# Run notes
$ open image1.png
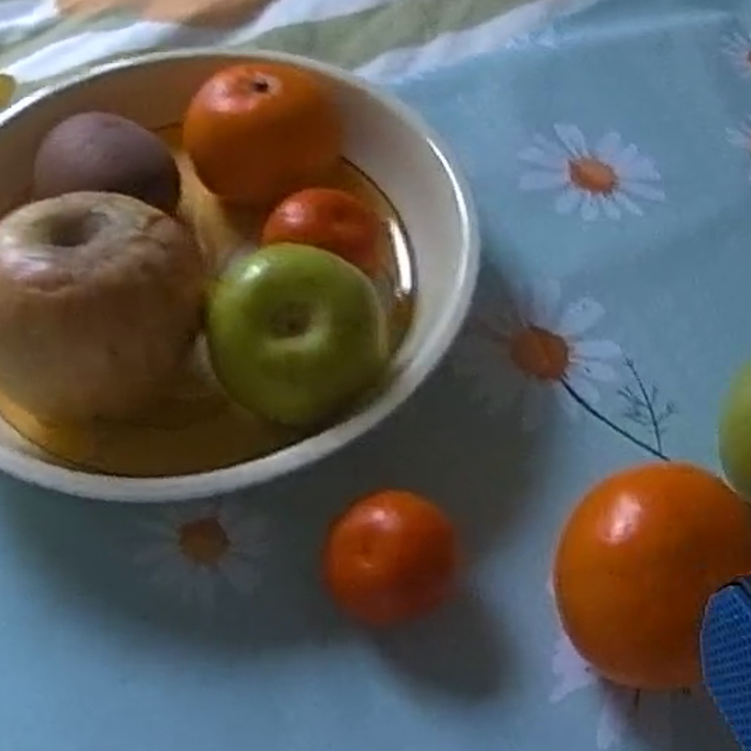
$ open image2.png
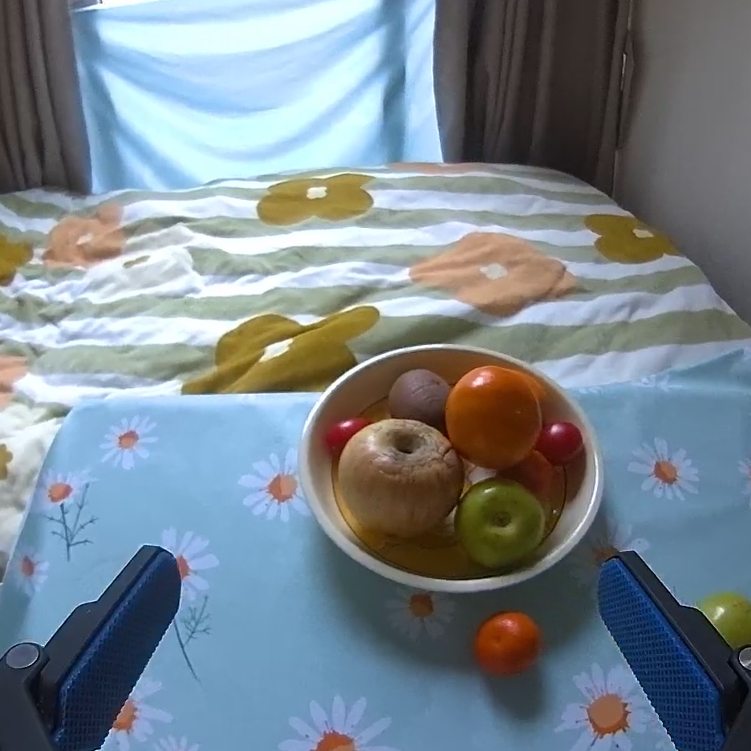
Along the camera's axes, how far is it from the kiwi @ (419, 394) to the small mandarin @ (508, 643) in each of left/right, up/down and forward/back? Right 4.2 centimetres, down 13.2 centimetres, back 10.6 centimetres
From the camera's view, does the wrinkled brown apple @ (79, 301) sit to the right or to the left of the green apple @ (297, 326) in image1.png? Left
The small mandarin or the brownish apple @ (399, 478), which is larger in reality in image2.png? The brownish apple
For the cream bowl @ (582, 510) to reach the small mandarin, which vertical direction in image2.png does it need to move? Down
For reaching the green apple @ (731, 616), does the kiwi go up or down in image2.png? Down
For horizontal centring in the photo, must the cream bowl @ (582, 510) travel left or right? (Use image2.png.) Left
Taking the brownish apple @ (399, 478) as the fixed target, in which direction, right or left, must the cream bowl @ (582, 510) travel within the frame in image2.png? Left
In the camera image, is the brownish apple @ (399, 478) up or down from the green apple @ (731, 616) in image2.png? Up
